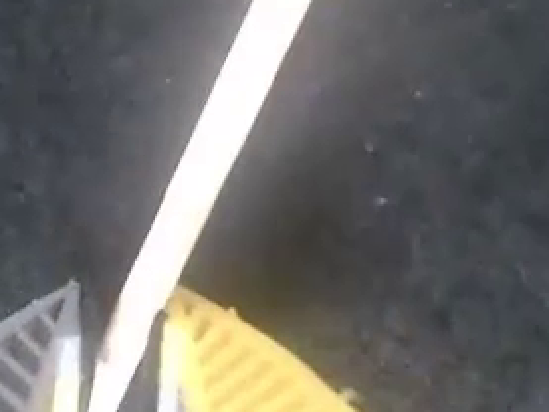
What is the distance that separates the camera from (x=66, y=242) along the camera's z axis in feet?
0.42

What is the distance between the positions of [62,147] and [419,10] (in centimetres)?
5.1

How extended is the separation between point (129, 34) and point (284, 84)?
0.071 ft

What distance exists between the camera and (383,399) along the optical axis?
0.14 metres

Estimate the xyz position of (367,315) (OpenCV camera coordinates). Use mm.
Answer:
(13, 15, 130)

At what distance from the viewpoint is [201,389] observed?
0.10 meters

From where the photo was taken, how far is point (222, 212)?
0.12m

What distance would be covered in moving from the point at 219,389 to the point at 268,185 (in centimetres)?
3.1

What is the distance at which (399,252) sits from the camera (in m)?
0.13

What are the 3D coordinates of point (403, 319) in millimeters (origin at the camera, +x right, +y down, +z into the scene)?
(18, 16, 130)

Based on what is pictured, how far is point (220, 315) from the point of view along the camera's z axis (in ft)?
0.38

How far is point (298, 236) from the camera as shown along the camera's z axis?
0.411 feet

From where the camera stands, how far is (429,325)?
13.1 centimetres

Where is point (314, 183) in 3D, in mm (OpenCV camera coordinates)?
(5, -3, 122)

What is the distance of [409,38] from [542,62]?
17 mm

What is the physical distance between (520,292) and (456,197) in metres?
0.02

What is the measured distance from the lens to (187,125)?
122 millimetres
